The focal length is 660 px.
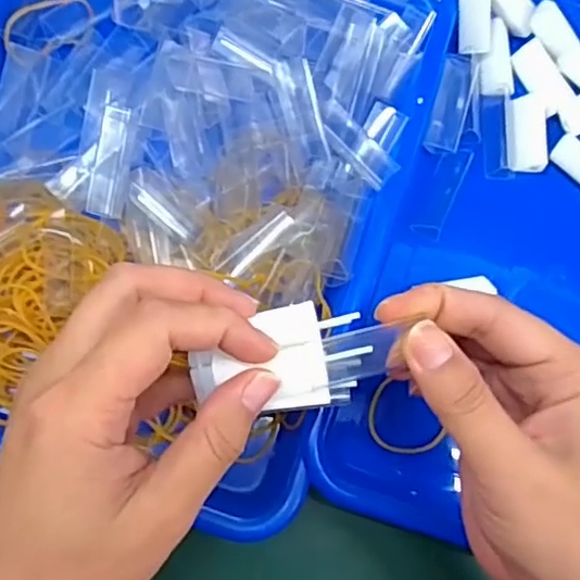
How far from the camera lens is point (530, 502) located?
24.1cm

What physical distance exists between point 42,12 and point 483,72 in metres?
0.258

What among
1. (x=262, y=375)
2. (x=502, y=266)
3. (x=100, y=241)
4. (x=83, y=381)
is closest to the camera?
(x=83, y=381)

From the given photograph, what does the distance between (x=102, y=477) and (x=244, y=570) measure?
0.524 feet

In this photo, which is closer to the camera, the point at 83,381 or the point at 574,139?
the point at 83,381

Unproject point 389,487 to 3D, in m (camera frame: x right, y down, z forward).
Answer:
(0.053, 0.106, 0.352)

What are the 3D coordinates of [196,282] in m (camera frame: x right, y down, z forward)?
(-0.038, -0.003, 0.266)

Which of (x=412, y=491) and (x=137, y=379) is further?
(x=412, y=491)

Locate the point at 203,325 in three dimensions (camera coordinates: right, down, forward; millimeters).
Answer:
(-32, 13, 239)

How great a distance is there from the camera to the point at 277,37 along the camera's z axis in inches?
14.75

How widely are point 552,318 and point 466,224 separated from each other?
7.7 centimetres

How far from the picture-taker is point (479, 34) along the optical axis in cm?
40.3

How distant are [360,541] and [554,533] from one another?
0.464ft

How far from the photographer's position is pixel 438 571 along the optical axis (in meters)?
0.354

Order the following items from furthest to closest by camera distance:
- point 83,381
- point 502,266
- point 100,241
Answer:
point 502,266 → point 100,241 → point 83,381

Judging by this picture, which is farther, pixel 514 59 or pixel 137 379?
pixel 514 59

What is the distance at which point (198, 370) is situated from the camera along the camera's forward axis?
0.264 m

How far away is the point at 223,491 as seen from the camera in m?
0.346

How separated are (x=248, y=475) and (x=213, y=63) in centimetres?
22.5

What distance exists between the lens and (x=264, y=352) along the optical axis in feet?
0.830

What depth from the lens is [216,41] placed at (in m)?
0.372

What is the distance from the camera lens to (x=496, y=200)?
404mm

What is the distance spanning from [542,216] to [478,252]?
5.1 cm
